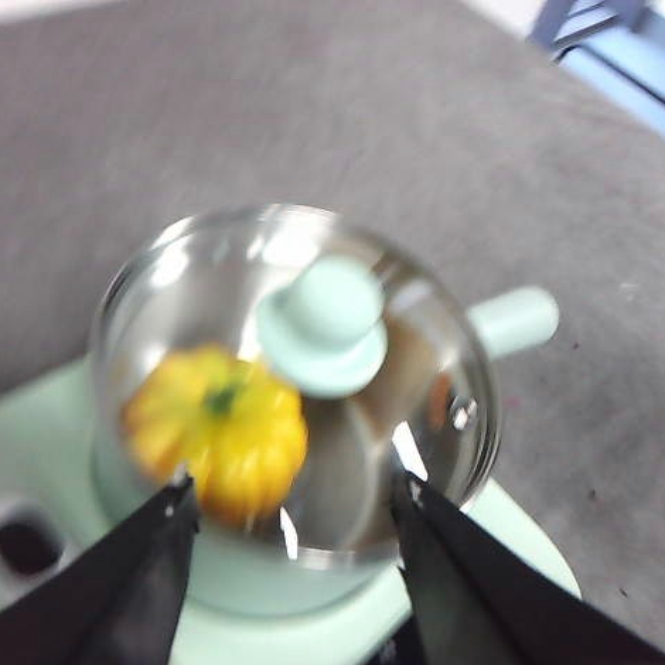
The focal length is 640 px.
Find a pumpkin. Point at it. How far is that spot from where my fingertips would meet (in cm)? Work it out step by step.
Where the fingertips would meet: pixel (303, 494), depth ≈ 12.3 cm
Pumpkin: pixel (218, 426), depth ≈ 25.9 cm
Forward = object depth − fingertip depth = 25.9 − 12.3 = 13.6 cm
Right of the fingertips ≈ -3.3 cm
Down from the fingertips ≈ 0.5 cm
Straight-line distance = √(forward² + right² + down²) = √(13.6² + (-3.3)² + 0.5²) = 14.0 cm
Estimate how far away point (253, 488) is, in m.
0.254
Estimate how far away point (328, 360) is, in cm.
22.1
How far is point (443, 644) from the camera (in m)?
0.096
